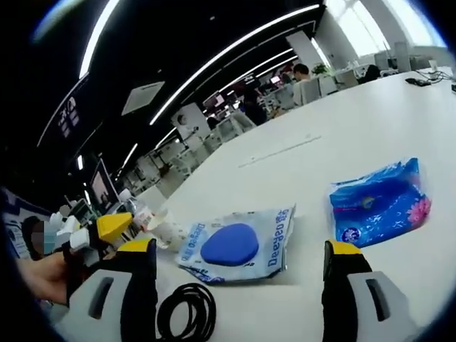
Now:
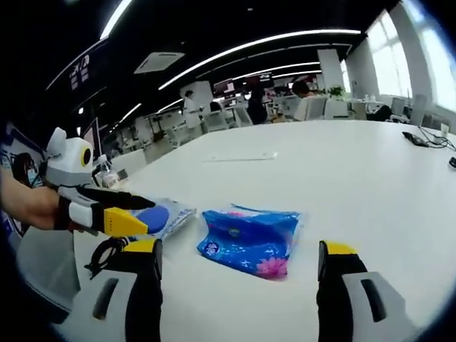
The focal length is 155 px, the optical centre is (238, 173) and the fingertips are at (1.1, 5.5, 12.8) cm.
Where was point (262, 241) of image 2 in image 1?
[395, 197]
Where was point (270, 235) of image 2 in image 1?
[400, 186]
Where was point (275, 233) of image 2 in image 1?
[403, 181]
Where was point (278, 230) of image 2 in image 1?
[404, 176]
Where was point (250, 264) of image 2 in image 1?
[402, 222]
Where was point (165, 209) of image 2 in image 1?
[245, 225]
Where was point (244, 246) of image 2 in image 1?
[381, 212]
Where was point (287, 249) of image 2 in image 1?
[418, 190]
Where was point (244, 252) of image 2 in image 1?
[386, 218]
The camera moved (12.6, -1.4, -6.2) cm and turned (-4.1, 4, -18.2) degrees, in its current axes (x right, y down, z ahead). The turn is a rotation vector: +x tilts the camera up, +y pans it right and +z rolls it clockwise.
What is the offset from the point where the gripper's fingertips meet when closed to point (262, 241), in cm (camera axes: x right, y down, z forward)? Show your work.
Match in image 1: (395, 197)
Lens distortion: too large to triangulate
Estimated depth: about 18.2 cm
Right of the camera: about 3.1 cm
Down from the camera: about 8.6 cm
From the fingertips = (right, down, depth) - fingertips = (3.1, 8.6, 18.2) - (1.1, 5.5, 12.8) = (2.0, 3.1, 5.4) cm
Between the fingers? no
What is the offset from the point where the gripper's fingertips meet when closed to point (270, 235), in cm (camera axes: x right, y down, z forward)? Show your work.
Match in image 1: (400, 186)
Lens distortion: too large to triangulate
Estimated depth: about 17.8 cm
Right of the camera: about 4.0 cm
Down from the camera: about 7.6 cm
From the fingertips = (right, down, depth) - fingertips = (4.0, 7.6, 17.8) - (1.1, 5.5, 12.8) = (2.9, 2.1, 5.0) cm
Between the fingers? no
